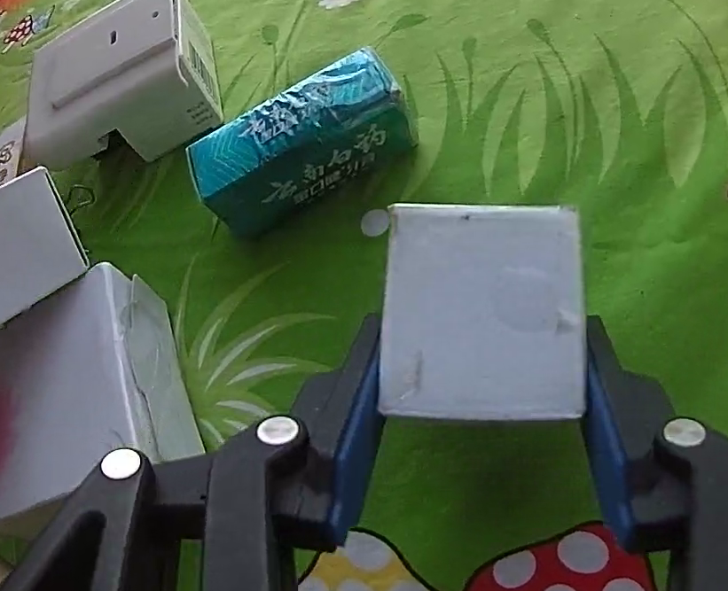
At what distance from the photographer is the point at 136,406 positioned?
0.449 feet

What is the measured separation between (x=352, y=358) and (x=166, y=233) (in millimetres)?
123

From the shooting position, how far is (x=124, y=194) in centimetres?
21.8

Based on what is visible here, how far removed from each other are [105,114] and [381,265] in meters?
0.121

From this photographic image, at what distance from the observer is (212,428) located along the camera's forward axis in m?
0.165

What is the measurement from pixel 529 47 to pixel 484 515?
163 mm

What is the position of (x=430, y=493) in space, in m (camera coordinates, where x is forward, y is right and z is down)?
(0.138, 0.015, 0.053)

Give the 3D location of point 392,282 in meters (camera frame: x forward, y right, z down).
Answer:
(0.111, 0.006, -0.003)

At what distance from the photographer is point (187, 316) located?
18.3 centimetres

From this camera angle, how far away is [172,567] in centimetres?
7.9

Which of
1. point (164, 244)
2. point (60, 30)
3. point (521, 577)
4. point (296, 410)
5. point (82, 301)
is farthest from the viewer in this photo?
point (60, 30)

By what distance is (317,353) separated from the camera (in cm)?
16.3

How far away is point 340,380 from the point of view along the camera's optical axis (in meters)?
0.102

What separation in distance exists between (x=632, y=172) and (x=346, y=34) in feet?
0.439

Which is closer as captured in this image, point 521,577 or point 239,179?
point 521,577

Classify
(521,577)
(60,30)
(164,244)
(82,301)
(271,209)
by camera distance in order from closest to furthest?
1. (521,577)
2. (82,301)
3. (271,209)
4. (164,244)
5. (60,30)

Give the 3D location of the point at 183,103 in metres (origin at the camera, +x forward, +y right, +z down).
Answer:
(0.196, -0.073, -0.070)

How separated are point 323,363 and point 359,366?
0.058 meters

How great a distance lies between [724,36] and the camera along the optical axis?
6.16 inches

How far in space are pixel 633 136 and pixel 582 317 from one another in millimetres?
91

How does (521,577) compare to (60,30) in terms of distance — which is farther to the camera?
(60,30)

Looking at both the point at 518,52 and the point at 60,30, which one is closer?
the point at 518,52

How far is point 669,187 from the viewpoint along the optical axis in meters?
0.145
